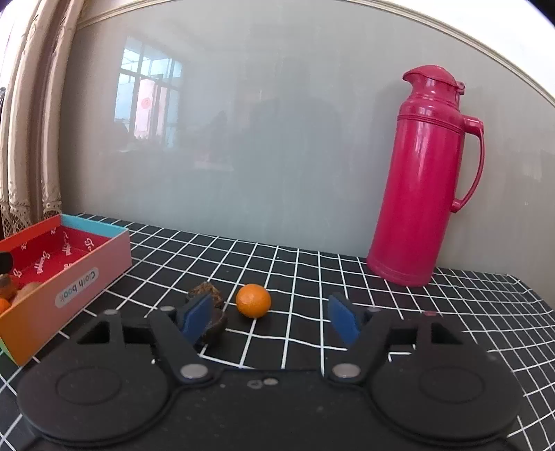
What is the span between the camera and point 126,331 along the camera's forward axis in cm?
7.6

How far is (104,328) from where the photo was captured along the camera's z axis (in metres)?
0.072

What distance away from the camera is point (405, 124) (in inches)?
14.30

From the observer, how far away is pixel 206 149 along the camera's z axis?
49.0 centimetres

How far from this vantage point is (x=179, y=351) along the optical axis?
6.3 centimetres

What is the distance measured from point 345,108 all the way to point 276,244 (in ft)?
1.013

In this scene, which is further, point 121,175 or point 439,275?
point 121,175

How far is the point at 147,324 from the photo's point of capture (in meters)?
0.079

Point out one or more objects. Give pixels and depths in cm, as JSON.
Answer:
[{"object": "tall pink thermos", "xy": [423, 180], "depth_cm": 35.9}, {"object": "box", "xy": [69, 273], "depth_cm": 21.3}]

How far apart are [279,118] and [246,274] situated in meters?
0.295

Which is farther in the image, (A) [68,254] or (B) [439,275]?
(B) [439,275]

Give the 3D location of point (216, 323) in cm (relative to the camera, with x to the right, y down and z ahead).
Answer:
(-5.1, 8.2, 22.9)

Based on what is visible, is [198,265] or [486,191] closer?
[198,265]

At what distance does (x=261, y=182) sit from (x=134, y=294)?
0.316m

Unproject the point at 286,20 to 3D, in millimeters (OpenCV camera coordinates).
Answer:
(31, -433, 385)

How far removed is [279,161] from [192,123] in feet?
0.649

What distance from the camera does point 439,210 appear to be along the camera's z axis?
36.3 centimetres

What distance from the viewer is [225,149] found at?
0.487 metres
